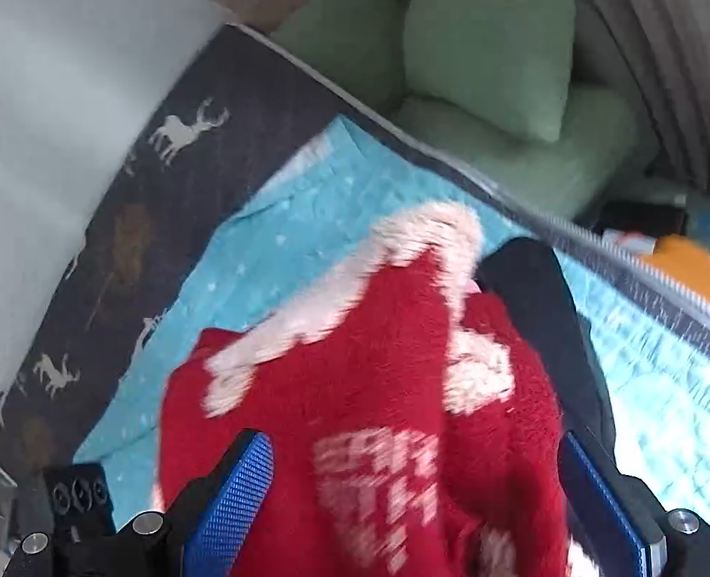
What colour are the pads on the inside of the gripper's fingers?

The pads on the gripper's fingers are blue.

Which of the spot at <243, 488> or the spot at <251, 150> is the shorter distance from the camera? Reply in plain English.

The spot at <243, 488> is nearer the lens.

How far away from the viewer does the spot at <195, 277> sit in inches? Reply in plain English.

39.2 in.

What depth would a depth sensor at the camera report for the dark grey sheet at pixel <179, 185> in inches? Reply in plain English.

Looks like 43.5 in.

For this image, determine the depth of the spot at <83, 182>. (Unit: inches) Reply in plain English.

Around 45.9 in.

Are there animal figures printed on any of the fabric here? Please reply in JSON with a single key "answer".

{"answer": "yes"}

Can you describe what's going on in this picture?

A gripper with two blue-padded fingers is positioned over a red and cream fuzzy textile that lies bunched up on a turquoise cover, with something black beside it. Beneath and around the cover is dark fabric printed with pale animal figures. Green cushioned seating and a hanging curtain can be seen in the background.

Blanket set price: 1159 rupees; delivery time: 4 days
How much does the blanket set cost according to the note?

The blanket set costs 1159 rupees.

